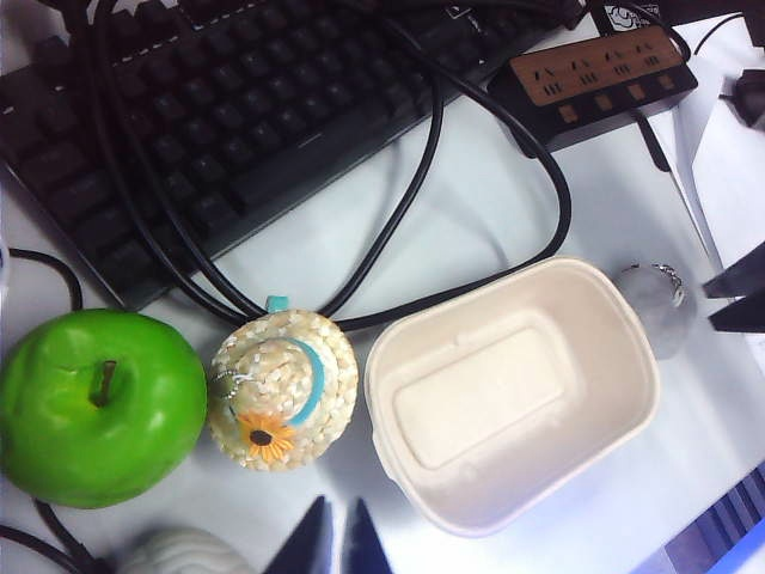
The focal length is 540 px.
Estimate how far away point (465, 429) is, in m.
0.326
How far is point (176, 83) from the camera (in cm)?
29.2
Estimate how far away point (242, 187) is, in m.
0.289
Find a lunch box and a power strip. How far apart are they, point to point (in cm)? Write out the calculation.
Lunch box: at (478, 401), depth ≈ 33.6 cm
Power strip: at (592, 72), depth ≈ 43.8 cm
Gap across the image ≈ 26.6 cm
Depth gap = 43.8 − 33.6 = 10.2 cm
Distance = √(gap across the image² + depth gap²) = √(26.6² + 10.2²) = 28.5 cm
